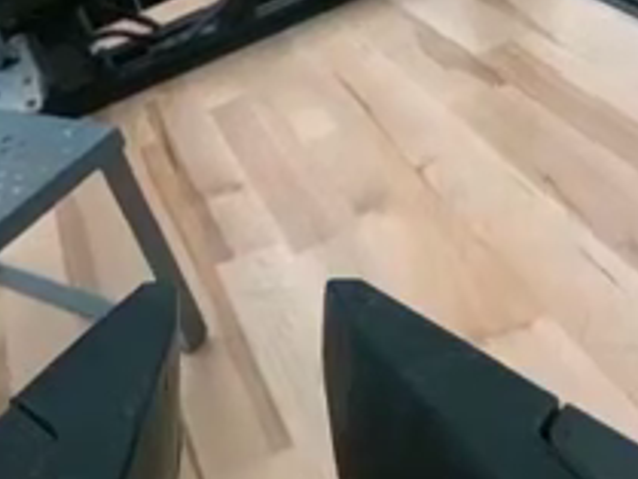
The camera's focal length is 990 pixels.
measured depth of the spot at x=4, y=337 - 578 mm
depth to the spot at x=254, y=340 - 516 mm
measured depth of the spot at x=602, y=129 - 581 mm
